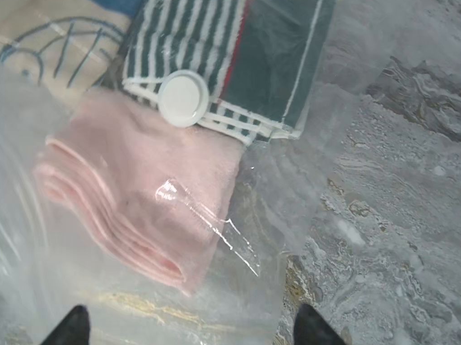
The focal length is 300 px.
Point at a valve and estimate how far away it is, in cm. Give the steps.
Position in the image: (182, 98)
Edge pixels: (172, 124), (193, 72)
Apparent size = sqrt((193 - 172)^2 + (124 - 72)^2) = 56 px
Actual size: about 5.8 cm
Depth = focal length * actual size / apparent size = 300 * 5.8 / 56 = 31.1 cm
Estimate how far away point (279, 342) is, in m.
0.33
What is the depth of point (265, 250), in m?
0.34
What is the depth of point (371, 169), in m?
0.34
